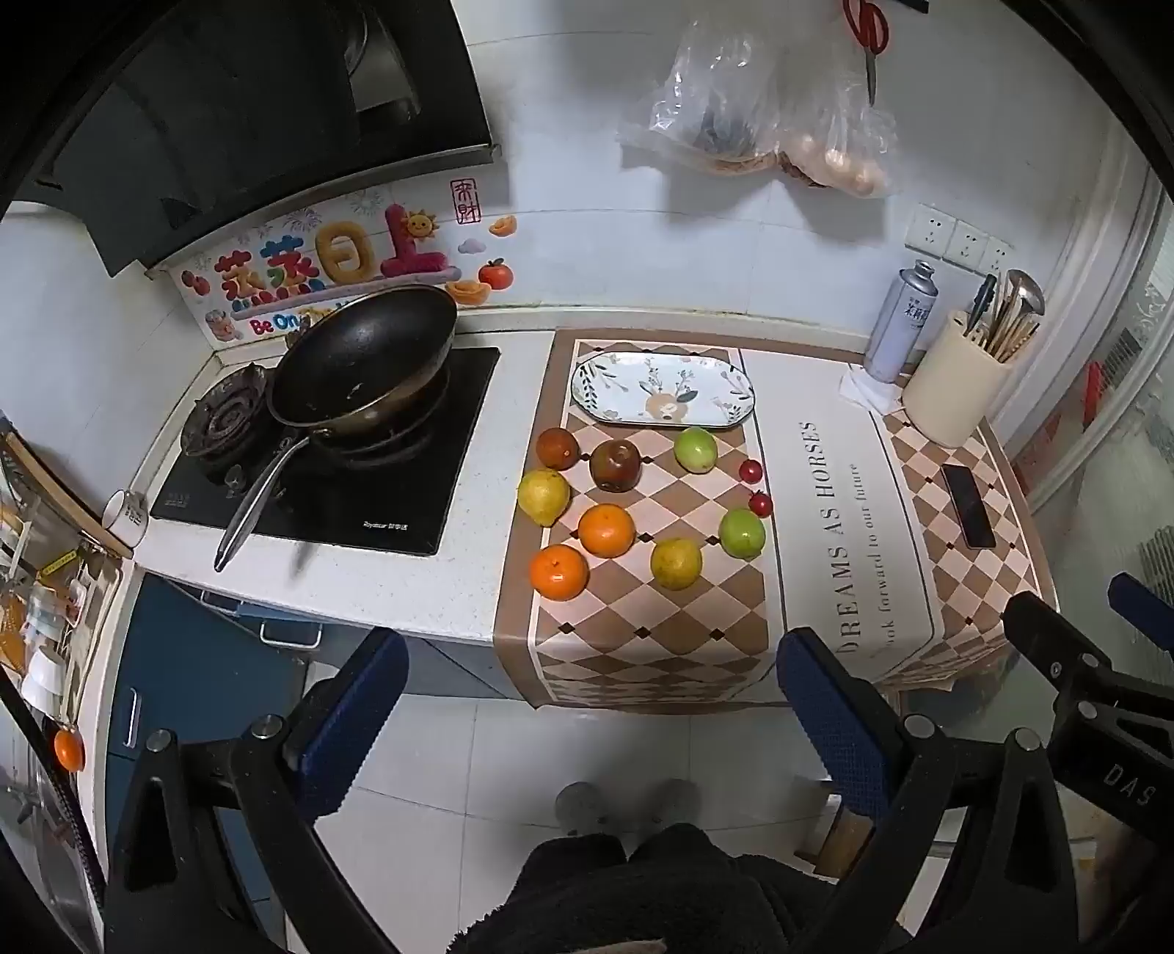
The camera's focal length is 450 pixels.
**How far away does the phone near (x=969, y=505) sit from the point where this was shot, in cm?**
53.4 cm

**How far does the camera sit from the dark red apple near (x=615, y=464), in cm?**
54.4 cm

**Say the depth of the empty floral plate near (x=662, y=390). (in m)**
0.675 m

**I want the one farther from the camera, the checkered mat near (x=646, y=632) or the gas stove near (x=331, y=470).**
the gas stove

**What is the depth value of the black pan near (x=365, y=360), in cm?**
65.9 cm

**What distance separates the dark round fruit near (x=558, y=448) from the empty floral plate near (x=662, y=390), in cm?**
21.2 cm

